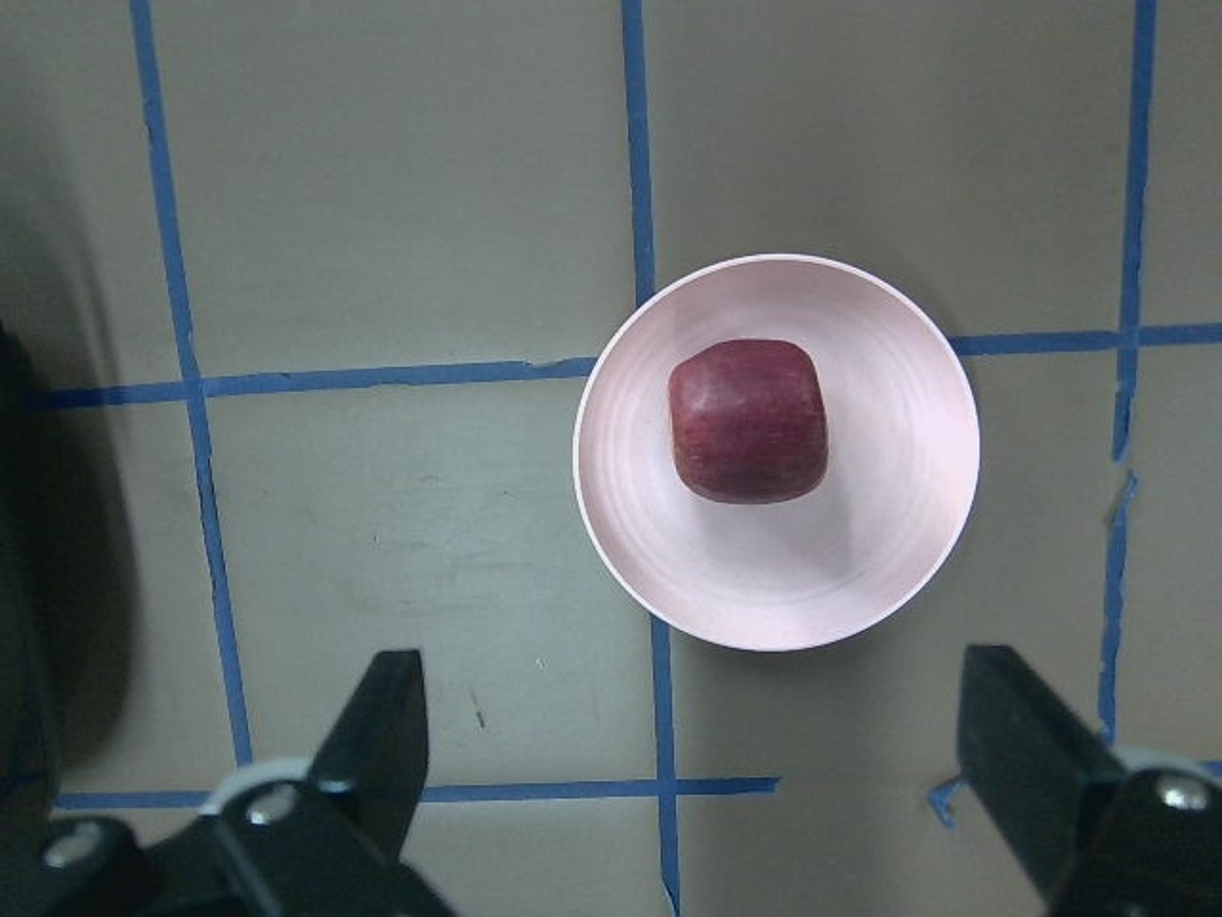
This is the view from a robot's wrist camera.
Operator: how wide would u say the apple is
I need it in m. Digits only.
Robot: 0.065
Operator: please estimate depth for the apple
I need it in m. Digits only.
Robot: 0.376
